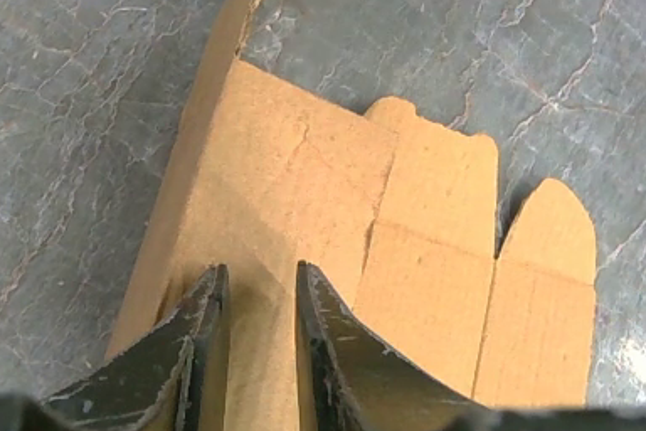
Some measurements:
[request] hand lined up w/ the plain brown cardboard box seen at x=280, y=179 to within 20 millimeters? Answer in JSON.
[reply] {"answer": true}
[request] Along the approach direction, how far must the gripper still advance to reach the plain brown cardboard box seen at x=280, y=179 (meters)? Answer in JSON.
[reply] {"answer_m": 0.027}
